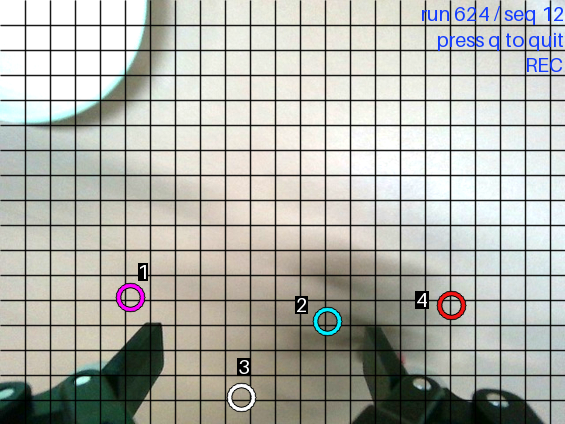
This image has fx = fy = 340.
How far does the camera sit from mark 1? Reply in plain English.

Roughly 33.5 centimetres.

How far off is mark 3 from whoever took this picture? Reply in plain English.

Close to 37.5 centimetres.

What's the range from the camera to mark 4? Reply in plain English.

Depth: 36.7 centimetres.

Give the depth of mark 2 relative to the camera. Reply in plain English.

Mark 2 sits about 35.9 centimetres away.

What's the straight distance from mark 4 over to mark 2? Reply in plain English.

Around 13.6 centimetres.

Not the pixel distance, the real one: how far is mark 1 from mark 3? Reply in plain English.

Straight line: 16.4 centimetres.

